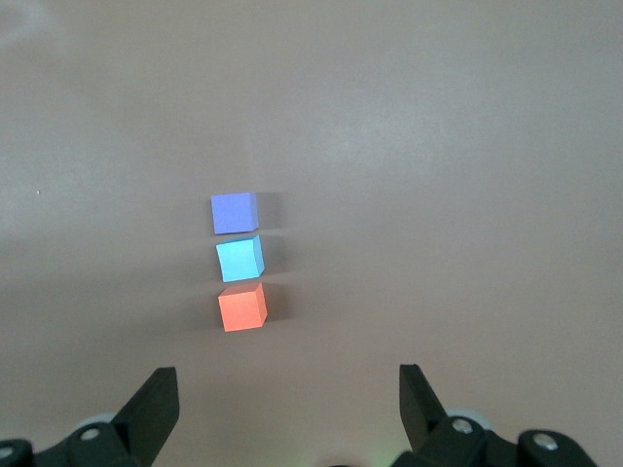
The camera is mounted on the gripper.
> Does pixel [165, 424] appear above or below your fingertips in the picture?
Below
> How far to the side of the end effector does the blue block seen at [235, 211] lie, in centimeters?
Left 11cm
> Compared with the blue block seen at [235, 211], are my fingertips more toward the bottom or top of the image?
Bottom
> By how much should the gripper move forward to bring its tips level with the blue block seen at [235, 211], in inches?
17in
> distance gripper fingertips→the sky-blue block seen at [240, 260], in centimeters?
44cm
